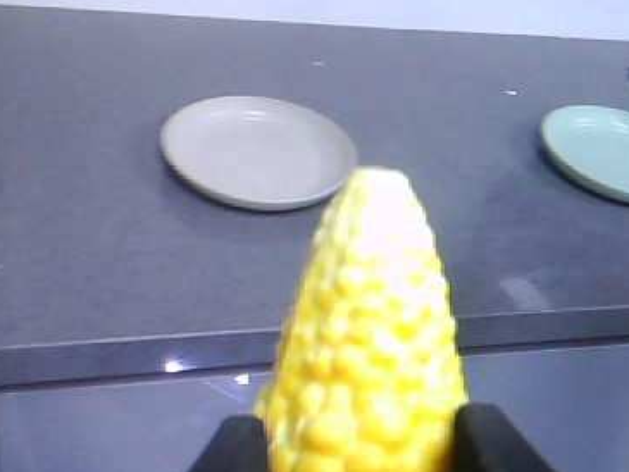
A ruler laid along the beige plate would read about 20 centimeters.
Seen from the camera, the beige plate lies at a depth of 86 centimeters.
